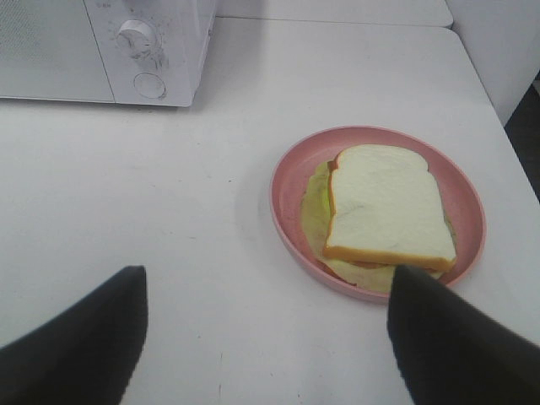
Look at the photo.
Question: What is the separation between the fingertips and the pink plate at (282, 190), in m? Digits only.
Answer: 0.320

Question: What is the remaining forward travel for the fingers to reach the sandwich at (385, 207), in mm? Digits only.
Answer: 245

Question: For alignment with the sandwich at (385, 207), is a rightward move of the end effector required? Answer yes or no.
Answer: yes

